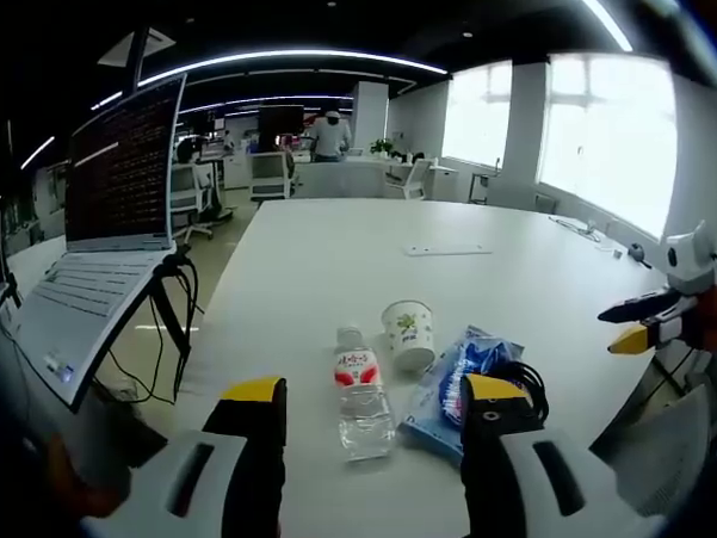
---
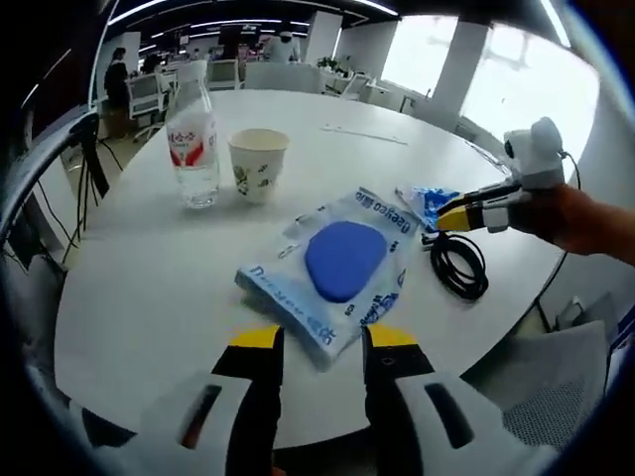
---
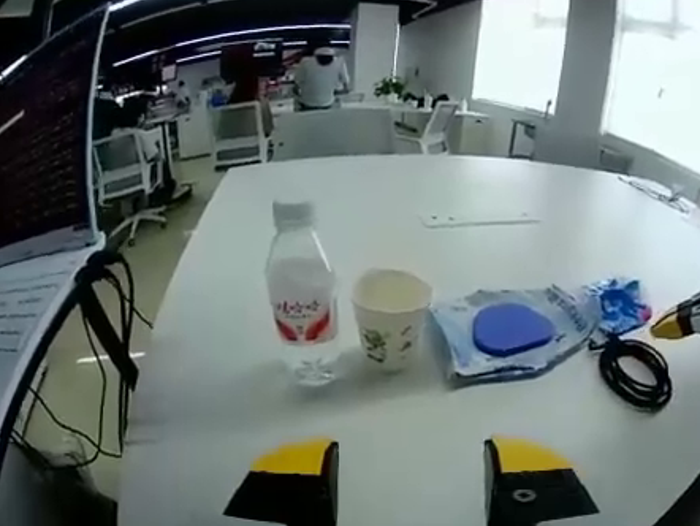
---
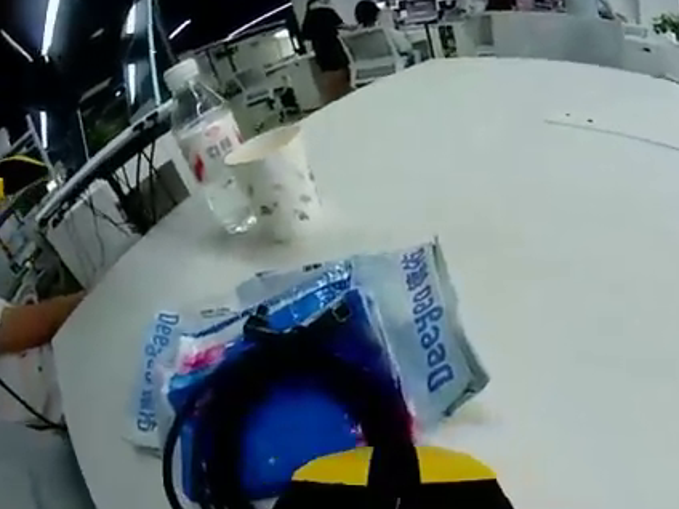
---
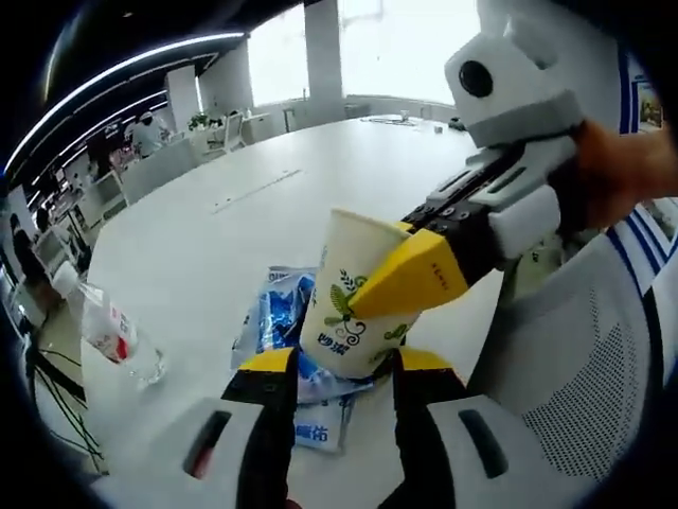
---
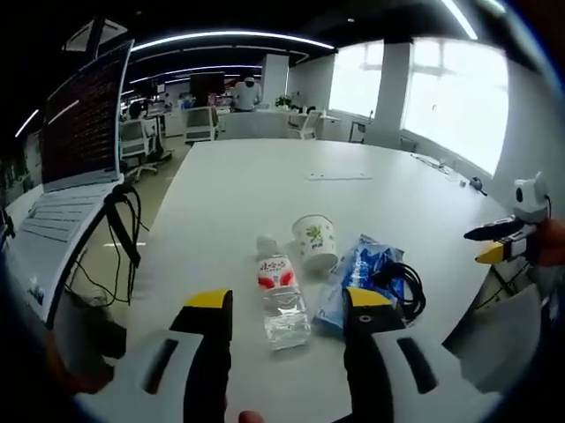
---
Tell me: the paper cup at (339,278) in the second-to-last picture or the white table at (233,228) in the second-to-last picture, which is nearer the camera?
paper cup
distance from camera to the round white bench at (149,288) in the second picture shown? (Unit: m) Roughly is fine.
0.15
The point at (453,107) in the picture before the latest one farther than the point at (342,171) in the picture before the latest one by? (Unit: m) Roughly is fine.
1.16
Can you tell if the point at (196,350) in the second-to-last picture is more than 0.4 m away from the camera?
No.
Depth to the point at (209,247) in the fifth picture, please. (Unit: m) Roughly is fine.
0.36
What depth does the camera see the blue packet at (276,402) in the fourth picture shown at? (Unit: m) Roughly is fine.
0.14
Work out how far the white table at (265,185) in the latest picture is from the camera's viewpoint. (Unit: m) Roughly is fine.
0.54
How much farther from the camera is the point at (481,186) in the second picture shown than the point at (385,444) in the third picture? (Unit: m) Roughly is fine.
0.30
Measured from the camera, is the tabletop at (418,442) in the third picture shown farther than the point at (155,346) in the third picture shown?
No.
